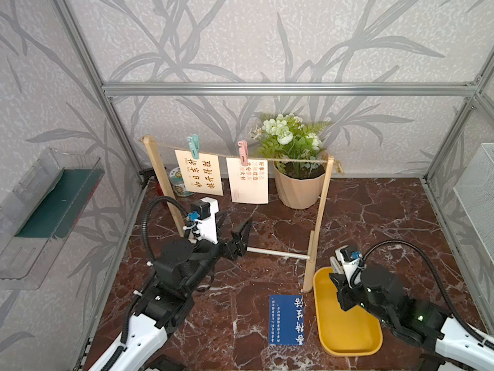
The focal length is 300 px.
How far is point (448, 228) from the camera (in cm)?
112.3
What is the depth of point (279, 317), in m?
0.868
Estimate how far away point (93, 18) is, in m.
0.819
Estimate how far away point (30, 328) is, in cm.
71.3
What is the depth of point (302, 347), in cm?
81.9
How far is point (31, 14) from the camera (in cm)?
71.0
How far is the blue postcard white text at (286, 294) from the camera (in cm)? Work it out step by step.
Endpoints: (269, 294), (303, 294)
Real size: about 10.2 cm
Apparent size = 303 - 269 = 34 px
Distance from the camera = focal length * real size / apparent size = 300 * 10.2 / 34 = 90.0 cm
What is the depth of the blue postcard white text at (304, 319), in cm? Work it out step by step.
Endpoints: (303, 294), (304, 344)
Real size: about 13.6 cm
Apparent size = sqrt((304 - 303)^2 + (344 - 294)^2) = 50 px
Distance from the camera = focal length * real size / apparent size = 300 * 13.6 / 50 = 81.6 cm
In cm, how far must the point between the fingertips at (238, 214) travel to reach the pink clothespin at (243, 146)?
16.3
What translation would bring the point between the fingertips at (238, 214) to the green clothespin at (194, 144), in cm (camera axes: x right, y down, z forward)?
-9.0, -15.4, -5.2
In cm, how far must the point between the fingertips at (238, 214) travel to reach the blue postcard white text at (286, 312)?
36.0
